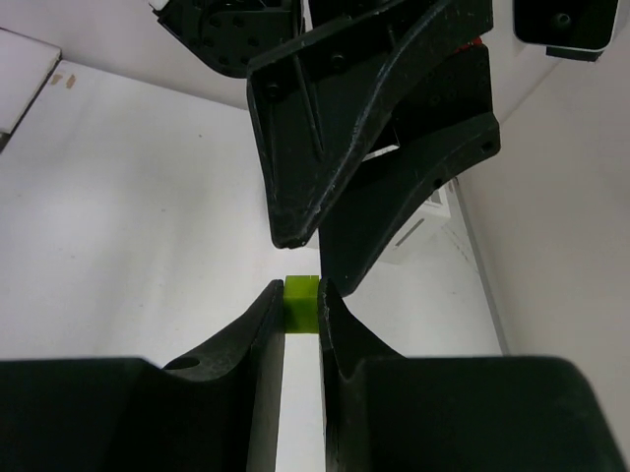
depth to the spot at pixel (96, 83) (inches) ... 23
depth of the spot at pixel (236, 88) (inches) ... 25
range to the spot at pixel (448, 63) (inches) ... 7
which farther the spot at pixel (48, 211) vs the spot at pixel (244, 51) ... spot at pixel (48, 211)
depth at the spot at pixel (346, 395) (inches) ... 2
